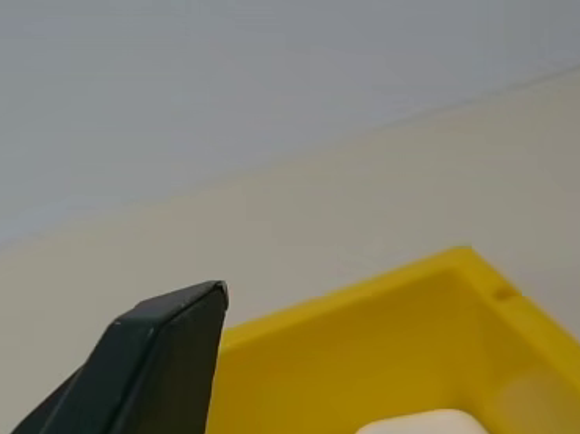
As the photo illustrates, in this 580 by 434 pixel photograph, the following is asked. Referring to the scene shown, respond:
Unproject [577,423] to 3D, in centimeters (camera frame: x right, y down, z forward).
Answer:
(7.3, 5.2, 14.4)

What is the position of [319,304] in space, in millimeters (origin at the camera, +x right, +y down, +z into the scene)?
(10, 29, 198)

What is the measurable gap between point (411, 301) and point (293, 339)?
0.040 metres

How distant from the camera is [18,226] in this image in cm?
48.8

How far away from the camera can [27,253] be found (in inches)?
19.14

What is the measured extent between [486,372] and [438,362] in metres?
0.023

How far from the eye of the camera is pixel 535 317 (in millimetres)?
166

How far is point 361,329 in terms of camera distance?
200mm

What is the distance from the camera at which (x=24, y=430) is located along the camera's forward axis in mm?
66

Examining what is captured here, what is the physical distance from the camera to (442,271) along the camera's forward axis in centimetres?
19.5

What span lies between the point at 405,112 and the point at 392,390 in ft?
1.211

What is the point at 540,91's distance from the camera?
1.874 feet

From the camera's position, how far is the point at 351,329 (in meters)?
0.200

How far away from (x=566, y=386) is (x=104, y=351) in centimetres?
12.0

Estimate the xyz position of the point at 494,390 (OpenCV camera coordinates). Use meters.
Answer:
(0.065, 0.056, 0.187)

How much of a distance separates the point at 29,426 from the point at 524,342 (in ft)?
0.437

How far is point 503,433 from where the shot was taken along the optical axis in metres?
0.188
